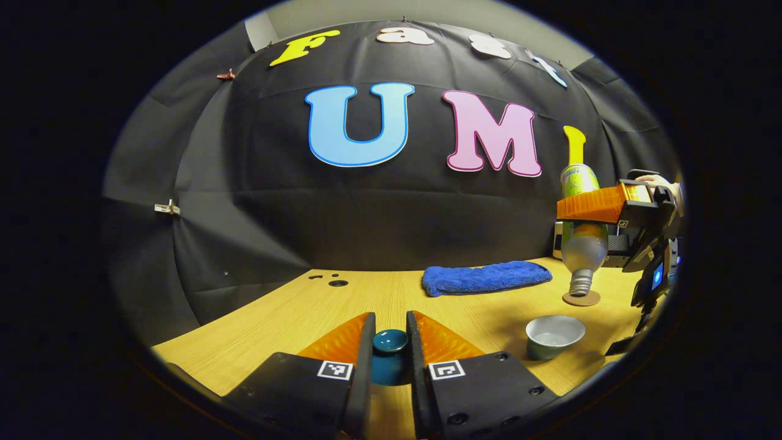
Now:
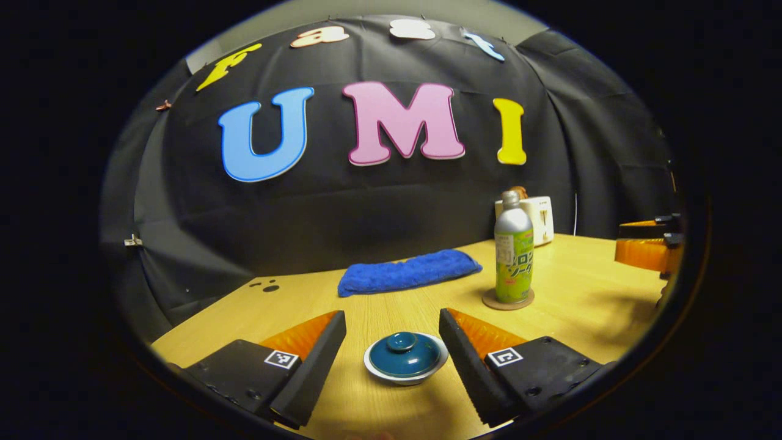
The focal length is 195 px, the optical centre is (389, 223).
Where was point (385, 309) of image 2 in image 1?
[485, 309]
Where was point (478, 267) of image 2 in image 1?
[550, 277]
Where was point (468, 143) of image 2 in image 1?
[543, 165]
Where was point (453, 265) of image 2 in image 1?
[531, 273]
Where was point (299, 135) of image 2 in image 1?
[400, 129]
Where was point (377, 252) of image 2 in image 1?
[454, 256]
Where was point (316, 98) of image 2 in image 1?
[415, 96]
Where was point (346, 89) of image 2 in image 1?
[445, 94]
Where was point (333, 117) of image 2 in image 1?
[431, 119]
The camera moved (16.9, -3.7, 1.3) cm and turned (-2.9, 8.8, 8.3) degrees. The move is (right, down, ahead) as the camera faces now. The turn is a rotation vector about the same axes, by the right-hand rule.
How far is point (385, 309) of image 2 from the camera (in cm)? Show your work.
Match in image 1: (485, 309)
Lens distortion: too large to triangulate
Estimated depth ≈ 33.9 cm
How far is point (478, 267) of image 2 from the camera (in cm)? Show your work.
Match in image 1: (550, 277)
Lens distortion: too large to triangulate
Estimated depth ≈ 43.5 cm
